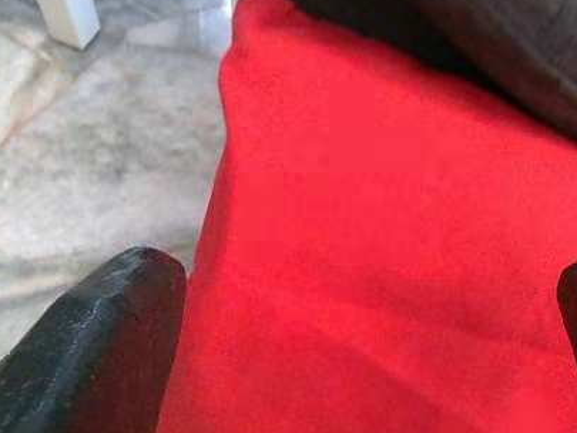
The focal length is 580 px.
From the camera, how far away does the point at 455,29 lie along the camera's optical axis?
20.1cm

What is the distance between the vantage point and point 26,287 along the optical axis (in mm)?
642

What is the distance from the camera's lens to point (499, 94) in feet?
0.72

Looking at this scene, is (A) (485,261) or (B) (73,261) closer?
(A) (485,261)

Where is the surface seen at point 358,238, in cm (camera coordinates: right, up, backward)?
(2.5, -0.8, -20.8)

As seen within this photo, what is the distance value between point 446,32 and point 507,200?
0.07m

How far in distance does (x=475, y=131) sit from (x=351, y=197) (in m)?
0.05

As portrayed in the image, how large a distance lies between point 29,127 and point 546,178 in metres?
0.70

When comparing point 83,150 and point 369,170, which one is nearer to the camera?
point 369,170

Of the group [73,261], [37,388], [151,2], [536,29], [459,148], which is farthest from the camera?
[151,2]

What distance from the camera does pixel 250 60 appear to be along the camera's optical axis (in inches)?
9.79

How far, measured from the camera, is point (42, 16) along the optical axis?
85.2cm

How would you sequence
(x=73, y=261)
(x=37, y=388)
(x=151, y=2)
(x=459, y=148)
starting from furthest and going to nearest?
(x=151, y=2) → (x=73, y=261) → (x=459, y=148) → (x=37, y=388)

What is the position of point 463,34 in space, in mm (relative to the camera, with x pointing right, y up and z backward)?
(61, 64, -200)

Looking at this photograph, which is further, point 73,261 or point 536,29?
point 73,261

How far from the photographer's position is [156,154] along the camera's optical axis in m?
0.74

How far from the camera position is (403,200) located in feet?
0.68

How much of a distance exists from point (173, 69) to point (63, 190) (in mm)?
229

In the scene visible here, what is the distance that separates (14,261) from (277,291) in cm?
53.1

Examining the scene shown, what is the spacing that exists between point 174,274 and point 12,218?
0.65 metres

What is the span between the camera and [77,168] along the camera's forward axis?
0.72 meters

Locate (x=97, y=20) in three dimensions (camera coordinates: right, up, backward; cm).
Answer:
(-26.2, 27.0, -82.6)

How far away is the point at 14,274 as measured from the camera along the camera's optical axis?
64.8 cm
